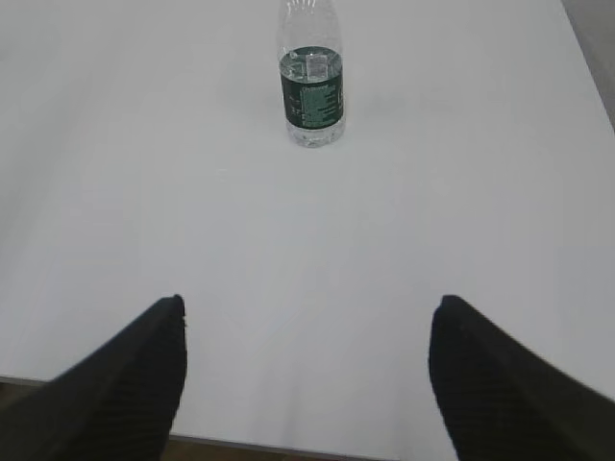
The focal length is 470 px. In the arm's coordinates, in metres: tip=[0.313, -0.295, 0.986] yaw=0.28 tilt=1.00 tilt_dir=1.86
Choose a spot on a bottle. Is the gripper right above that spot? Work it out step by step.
Bottle: at (308, 34)
Spot straight below the gripper: (304, 440)
Offset right in the image ~ 0.007 m
Offset up in the image ~ 0.301 m
Image right, in the arm's axes = (cos(yaw), sin(yaw)) = (cos(0.28), sin(0.28)) = (0.961, 0.276)
Image up, in the arm's axes = (-sin(yaw), cos(yaw)) = (-0.276, 0.961)
Move = offset right * image right + offset up * image up = 0.007 * (0.961, 0.276) + 0.301 * (-0.276, 0.961) = (-0.076, 0.291) m
Target = tip + move = (0.313, -0.295) + (-0.076, 0.291) = (0.237, -0.004) m
Distance to move = sqrt((-0.076)**2 + 0.291**2) = 0.301 m
Lined up (within 0.02 m)? 0.301 >= 0.02, so no
